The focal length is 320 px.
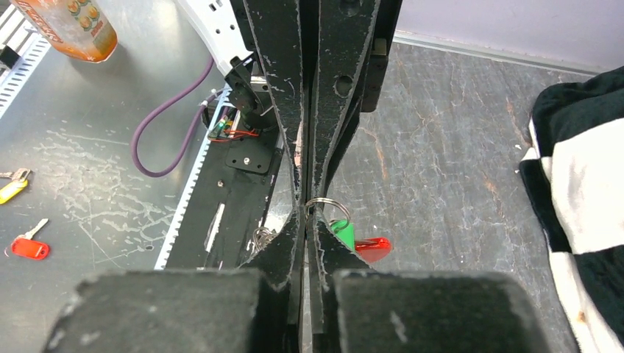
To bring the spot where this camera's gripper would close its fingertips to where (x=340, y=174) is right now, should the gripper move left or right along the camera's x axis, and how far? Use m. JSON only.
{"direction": "right", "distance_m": 0.048}

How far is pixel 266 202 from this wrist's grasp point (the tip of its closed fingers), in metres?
0.335

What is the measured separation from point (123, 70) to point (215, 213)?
0.324 metres

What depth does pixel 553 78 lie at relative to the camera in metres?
0.586

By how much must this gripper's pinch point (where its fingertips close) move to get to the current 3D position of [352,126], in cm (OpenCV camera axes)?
(2.7, -4.7, 4.3)

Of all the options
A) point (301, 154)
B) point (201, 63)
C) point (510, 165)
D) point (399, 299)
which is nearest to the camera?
point (399, 299)

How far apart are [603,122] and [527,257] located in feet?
0.686

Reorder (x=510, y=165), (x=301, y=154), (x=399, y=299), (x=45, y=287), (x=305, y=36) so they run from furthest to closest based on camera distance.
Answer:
1. (x=510, y=165)
2. (x=45, y=287)
3. (x=301, y=154)
4. (x=305, y=36)
5. (x=399, y=299)

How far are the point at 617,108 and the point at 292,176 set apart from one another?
509 millimetres

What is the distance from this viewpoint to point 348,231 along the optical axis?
0.571 feet

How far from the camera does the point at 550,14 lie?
0.582m

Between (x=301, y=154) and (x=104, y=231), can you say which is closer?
(x=301, y=154)

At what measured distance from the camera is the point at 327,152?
0.149 metres

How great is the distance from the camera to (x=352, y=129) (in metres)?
0.192

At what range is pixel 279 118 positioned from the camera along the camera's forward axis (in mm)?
146

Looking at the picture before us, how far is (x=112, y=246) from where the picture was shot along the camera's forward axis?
444 mm

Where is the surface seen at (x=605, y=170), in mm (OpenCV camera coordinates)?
(374, -9, 400)

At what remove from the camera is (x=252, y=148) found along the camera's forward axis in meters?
0.502

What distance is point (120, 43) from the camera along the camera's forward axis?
23.01 inches

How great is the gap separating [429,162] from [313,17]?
1.424ft

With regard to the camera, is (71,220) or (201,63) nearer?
(71,220)

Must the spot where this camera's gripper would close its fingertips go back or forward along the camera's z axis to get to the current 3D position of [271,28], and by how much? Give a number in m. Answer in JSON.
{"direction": "back", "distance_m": 0.028}

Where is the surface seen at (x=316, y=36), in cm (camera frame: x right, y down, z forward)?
(0.3, -5.8, 13.1)

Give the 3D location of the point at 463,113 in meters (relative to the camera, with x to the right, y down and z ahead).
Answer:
(0.266, -0.111, 0.551)

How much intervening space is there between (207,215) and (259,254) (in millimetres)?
400

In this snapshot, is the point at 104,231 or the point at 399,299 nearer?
the point at 399,299

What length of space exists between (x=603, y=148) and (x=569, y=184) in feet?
0.196
